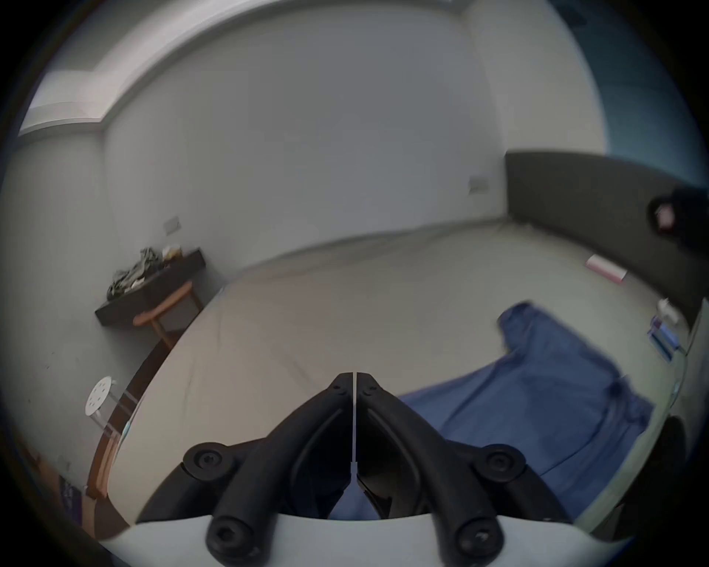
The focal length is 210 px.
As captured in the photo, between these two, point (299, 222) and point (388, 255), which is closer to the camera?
point (388, 255)

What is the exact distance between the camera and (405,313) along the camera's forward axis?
522mm

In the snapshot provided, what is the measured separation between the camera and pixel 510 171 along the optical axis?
3.495 feet

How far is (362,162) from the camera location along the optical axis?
3.601 ft

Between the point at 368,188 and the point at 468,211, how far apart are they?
2.405ft

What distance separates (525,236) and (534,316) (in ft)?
2.038

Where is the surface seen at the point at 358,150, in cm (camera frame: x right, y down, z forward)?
(1.8, -77.7, 105.9)

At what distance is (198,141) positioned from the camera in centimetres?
86.6

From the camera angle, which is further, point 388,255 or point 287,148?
point 287,148

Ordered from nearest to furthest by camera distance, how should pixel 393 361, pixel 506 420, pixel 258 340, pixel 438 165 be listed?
1. pixel 506 420
2. pixel 393 361
3. pixel 258 340
4. pixel 438 165

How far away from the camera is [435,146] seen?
3.516 feet

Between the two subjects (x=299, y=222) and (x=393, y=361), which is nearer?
(x=393, y=361)

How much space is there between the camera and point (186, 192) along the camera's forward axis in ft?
3.331

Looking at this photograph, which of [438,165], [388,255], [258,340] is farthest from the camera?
[438,165]

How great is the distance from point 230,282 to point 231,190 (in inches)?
23.04

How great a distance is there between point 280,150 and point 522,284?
1307 millimetres

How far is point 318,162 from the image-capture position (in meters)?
1.072

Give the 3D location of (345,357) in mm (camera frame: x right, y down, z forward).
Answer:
(-21, 159, 439)

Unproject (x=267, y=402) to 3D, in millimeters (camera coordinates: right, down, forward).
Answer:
(-180, 243, 366)

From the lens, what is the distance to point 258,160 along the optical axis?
1.012m

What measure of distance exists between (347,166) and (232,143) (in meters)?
0.723

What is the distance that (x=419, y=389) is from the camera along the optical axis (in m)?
0.334

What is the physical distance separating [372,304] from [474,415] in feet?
1.276
